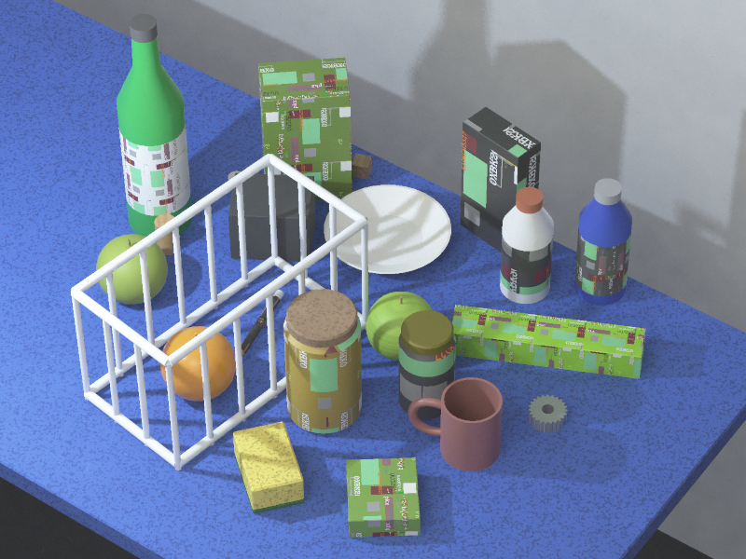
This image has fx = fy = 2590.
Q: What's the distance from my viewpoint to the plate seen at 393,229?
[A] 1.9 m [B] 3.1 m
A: B
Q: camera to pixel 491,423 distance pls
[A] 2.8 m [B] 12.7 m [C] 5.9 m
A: A
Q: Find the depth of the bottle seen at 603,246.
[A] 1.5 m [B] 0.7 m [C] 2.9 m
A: C
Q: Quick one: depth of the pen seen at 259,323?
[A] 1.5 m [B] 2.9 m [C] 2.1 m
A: B
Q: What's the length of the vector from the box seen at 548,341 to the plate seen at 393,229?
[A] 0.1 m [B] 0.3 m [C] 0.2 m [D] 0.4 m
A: B
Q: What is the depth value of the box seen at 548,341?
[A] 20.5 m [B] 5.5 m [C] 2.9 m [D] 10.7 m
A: C
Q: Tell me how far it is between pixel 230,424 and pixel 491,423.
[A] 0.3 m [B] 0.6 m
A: A
